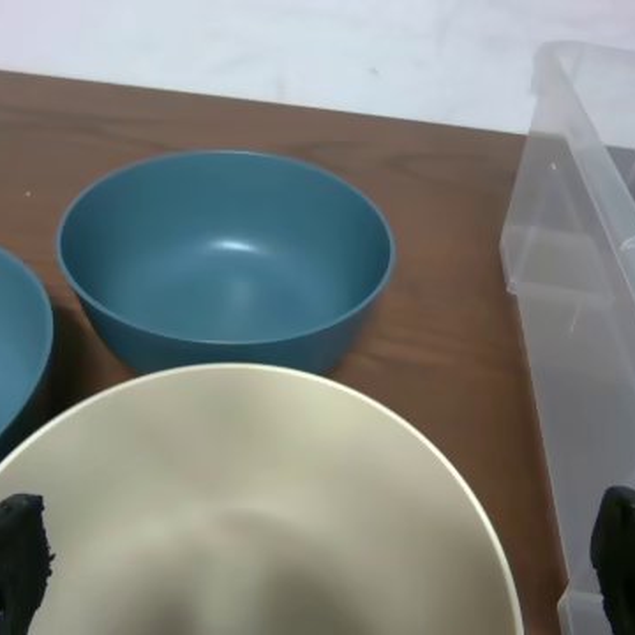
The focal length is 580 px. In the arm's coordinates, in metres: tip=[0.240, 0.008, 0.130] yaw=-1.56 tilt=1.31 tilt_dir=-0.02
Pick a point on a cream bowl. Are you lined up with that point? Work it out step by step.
Cream bowl: pixel (253, 494)
Going straight down, the gripper lands: below the image
Error right in the image ≈ -0.007 m
Error up in the image ≈ 0.078 m
Image right, in the arm's axes = (cos(yaw), sin(yaw)) = (cos(-1.56), sin(-1.56)) = (0.011, -1.000)
Image up, in the arm's axes = (-sin(yaw), cos(yaw)) = (1.000, 0.011)
Move = error right × image right + error up × image up = -0.007 × (0.011, -1.000) + 0.078 × (1.000, 0.011) = (0.078, 0.008) m
New position = tip + move = (0.240, 0.008) + (0.078, 0.008) = (0.318, 0.016) m
Distance to move = √(0.078² + 0.008²) = 0.078 m
Lined up (within 0.02 m)? 0.078 ≥ 0.02, so no
